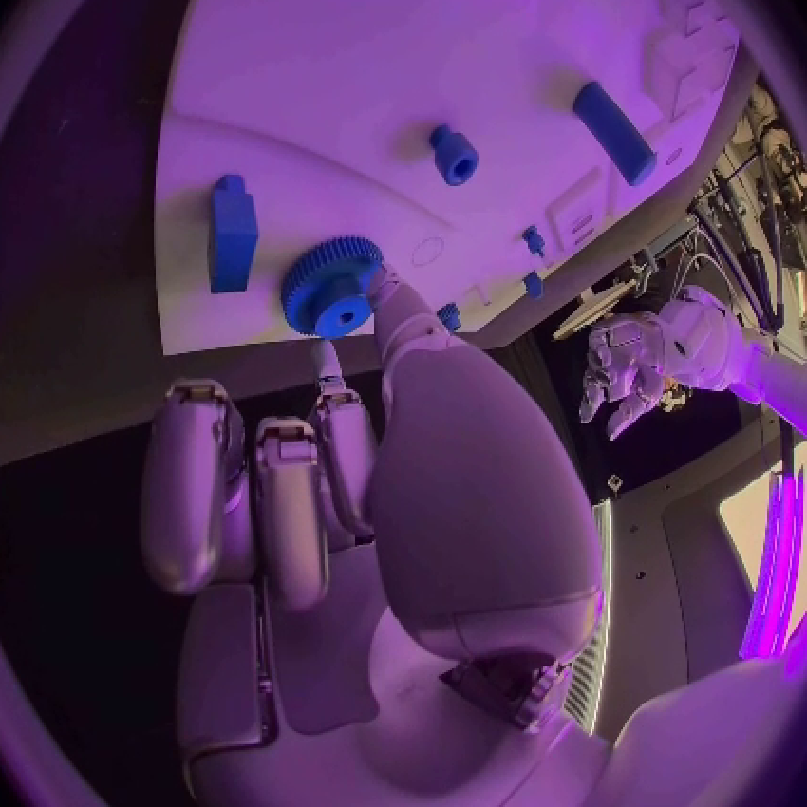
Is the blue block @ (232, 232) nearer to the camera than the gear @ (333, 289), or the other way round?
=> blue block
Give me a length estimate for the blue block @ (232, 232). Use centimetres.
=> 3.1
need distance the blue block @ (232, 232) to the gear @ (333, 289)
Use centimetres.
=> 6.3
